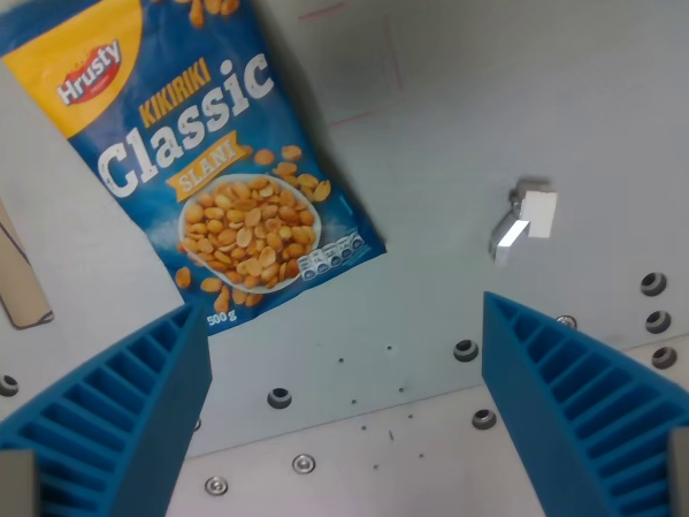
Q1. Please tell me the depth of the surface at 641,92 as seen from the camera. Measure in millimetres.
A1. ~439 millimetres.

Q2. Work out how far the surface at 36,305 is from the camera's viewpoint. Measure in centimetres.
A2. ~48.5 centimetres.

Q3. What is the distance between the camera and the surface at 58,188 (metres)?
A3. ~0.454 metres.

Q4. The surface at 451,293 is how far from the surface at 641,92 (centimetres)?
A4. ~17.4 centimetres.

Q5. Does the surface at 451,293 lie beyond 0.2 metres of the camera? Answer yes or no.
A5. Yes.

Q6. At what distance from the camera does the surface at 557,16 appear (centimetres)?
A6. ~42.1 centimetres.

